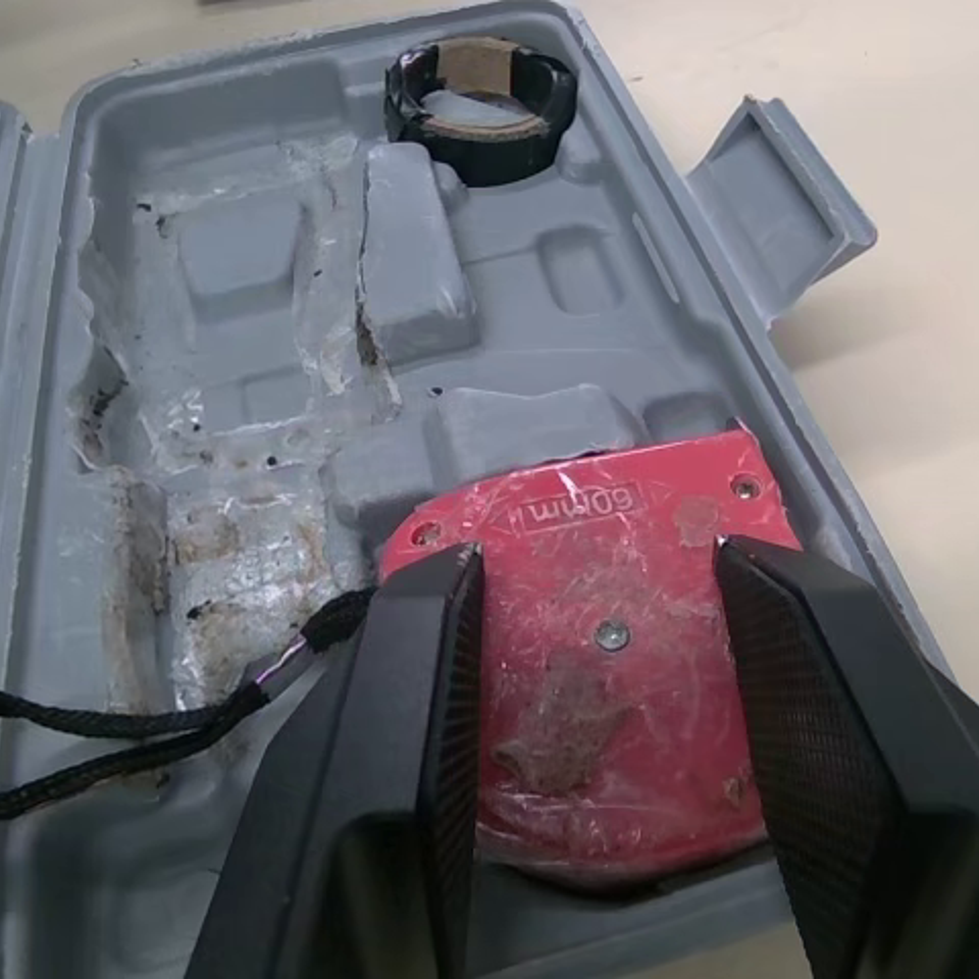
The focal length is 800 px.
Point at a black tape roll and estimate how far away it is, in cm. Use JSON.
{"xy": [470, 66], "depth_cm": 19.2}
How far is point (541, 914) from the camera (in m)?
0.089
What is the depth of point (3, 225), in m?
0.162
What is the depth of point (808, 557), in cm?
8.7
